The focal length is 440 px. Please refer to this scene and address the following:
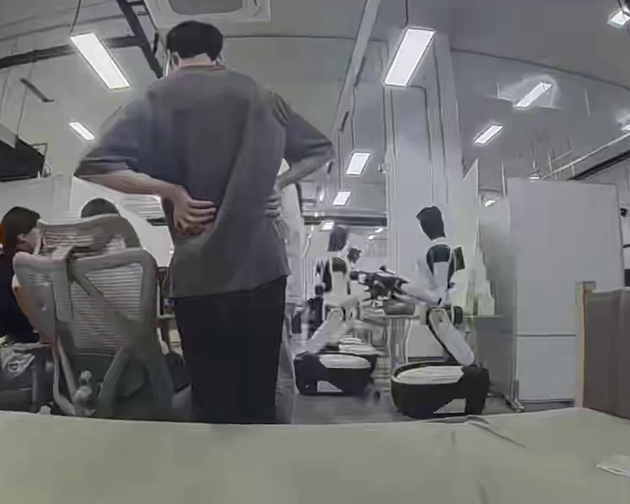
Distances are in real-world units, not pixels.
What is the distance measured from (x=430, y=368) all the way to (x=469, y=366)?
0.940ft

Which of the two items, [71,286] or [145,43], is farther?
[145,43]

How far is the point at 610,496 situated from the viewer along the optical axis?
1.688ft

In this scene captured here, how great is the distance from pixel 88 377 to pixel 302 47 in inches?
248.10

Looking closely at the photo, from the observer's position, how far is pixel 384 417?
2955 mm

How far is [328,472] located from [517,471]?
349 millimetres

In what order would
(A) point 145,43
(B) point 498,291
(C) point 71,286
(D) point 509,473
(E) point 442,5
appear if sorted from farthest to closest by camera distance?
(E) point 442,5
(A) point 145,43
(B) point 498,291
(C) point 71,286
(D) point 509,473

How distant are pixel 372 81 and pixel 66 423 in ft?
21.495

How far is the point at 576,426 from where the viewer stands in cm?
90.1

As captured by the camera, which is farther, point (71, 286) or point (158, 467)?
point (71, 286)

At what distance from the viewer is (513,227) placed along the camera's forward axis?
10.346ft

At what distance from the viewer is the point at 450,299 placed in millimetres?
3182

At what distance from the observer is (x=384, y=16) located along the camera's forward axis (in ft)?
18.917

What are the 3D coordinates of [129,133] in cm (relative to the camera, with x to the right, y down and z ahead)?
(-48.0, -31.9, 107.4)

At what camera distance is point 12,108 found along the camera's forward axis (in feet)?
19.646

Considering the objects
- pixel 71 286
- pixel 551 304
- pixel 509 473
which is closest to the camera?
pixel 509 473

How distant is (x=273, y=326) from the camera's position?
1190mm

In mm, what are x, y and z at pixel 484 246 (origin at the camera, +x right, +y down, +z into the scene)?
(1559, -75, 3906)

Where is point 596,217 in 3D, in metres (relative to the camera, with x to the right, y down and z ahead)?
(2.232, -0.329, 3.076)

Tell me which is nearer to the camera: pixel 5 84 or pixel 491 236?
pixel 491 236

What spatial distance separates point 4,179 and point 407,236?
21.000ft

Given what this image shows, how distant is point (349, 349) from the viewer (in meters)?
4.367

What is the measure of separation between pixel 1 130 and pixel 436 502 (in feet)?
23.413
